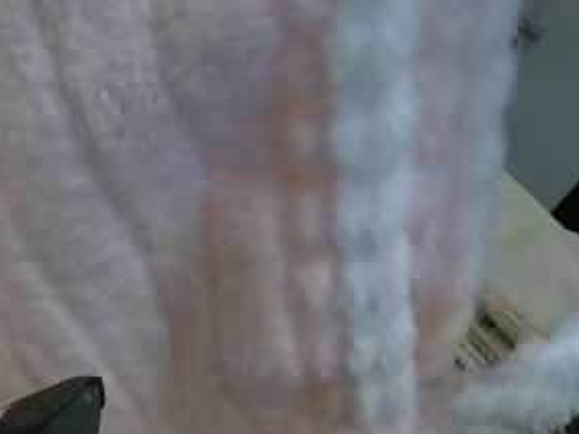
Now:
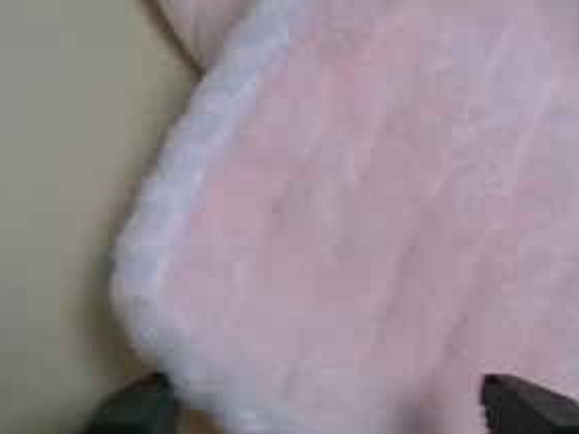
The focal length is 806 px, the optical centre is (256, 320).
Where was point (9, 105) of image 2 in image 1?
out of view
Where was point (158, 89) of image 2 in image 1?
out of view
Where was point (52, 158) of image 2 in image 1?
out of view
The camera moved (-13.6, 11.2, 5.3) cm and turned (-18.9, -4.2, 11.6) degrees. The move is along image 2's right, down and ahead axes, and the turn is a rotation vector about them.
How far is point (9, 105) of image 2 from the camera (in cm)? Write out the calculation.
In image 1: out of view, so can't triangulate
Depth ≈ 16.7 cm
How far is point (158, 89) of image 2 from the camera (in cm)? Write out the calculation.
In image 1: out of view, so can't triangulate
Depth ≈ 18.1 cm
